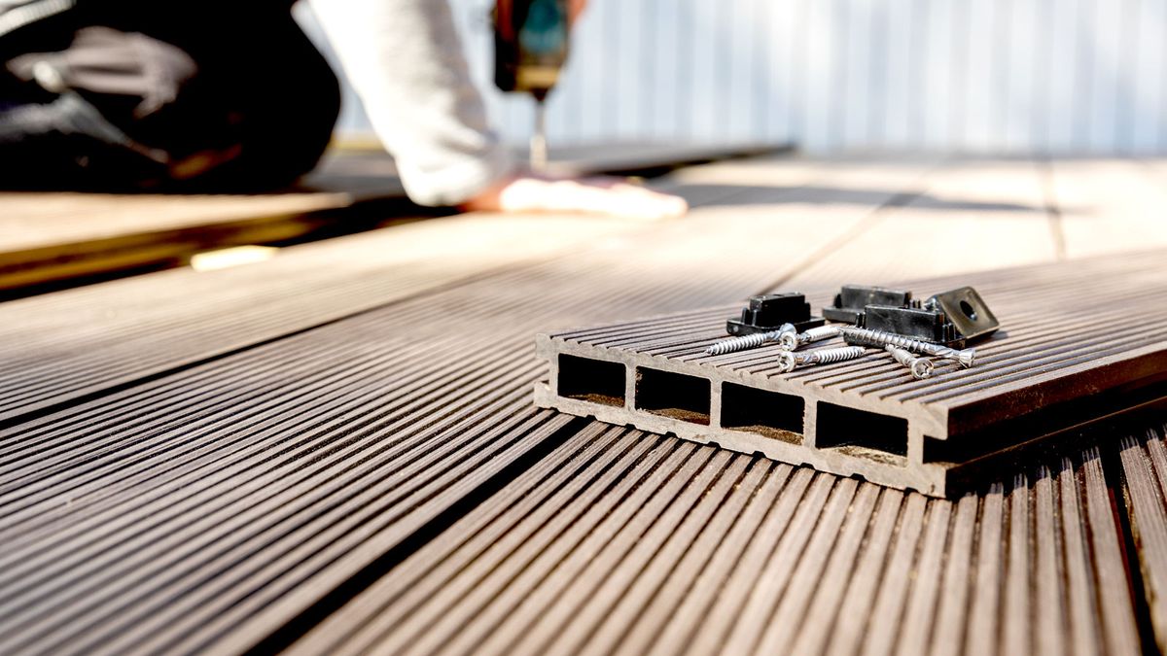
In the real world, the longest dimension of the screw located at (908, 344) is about 38 mm.
